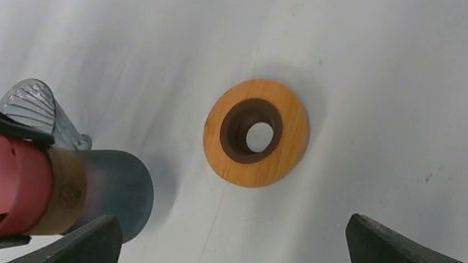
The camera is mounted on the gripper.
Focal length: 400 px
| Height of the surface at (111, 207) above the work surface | 3.3 inches |
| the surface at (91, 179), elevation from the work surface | 4.4 inches |
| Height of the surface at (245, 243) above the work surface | 0.0 inches |
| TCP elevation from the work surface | 7.9 inches |
